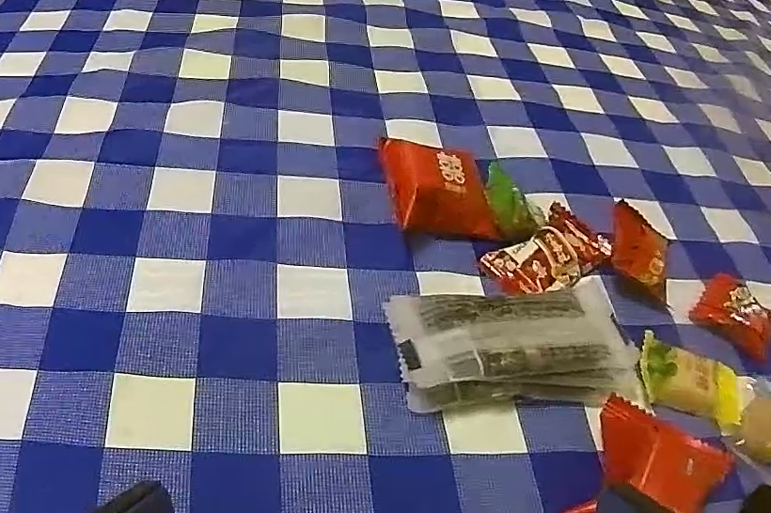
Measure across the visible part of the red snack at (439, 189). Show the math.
True span ≈ 3.5 cm
Edge pixels: (434, 232), (444, 149)
Apparent span = √((444 − 434)² + (232 − 149)²) = 84 px
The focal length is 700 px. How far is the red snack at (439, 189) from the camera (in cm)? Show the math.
Distance = focal length × true span ÷ apparent span = 700 × 3.5 ÷ 84 = 29.2 cm
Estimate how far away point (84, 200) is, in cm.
27.5
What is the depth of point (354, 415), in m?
0.23
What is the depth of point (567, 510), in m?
0.22
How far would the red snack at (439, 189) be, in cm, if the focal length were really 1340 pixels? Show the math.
Distance = focal length × true span ÷ apparent span = 1340 × 3.5 ÷ 84 = 55.8 cm
